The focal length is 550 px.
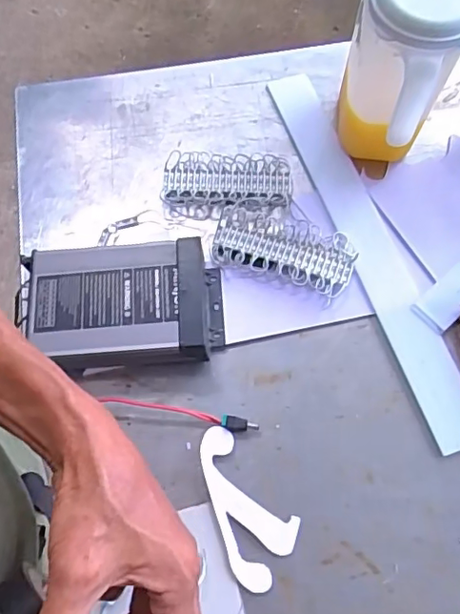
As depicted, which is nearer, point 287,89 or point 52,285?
point 52,285

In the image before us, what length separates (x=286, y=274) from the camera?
0.550m

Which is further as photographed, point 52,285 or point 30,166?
point 30,166

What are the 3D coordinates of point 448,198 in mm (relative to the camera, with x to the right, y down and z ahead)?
(237, -118, 596)

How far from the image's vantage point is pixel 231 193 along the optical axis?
584 millimetres

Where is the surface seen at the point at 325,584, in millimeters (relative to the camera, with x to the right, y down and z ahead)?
(79, 231, 462)

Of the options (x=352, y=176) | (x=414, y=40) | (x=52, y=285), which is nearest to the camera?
(x=414, y=40)

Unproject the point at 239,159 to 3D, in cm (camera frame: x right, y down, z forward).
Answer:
(1.0, -16.1, 59.7)

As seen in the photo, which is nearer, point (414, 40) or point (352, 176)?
point (414, 40)

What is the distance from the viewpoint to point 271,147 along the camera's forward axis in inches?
24.53

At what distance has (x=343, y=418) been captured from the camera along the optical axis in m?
0.511

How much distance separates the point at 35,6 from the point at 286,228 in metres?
1.545

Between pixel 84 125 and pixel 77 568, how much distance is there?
517 millimetres

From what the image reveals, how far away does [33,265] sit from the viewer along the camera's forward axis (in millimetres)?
514

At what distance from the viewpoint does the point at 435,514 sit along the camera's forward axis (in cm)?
48.2

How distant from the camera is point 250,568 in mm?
464

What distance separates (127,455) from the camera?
0.294m

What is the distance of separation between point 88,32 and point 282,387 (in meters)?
1.533

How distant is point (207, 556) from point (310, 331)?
0.732 ft

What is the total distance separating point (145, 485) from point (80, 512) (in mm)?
36

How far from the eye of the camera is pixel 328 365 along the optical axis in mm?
528

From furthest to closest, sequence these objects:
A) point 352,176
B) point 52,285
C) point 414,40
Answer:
point 352,176, point 52,285, point 414,40

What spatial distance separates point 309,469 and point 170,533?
234 mm
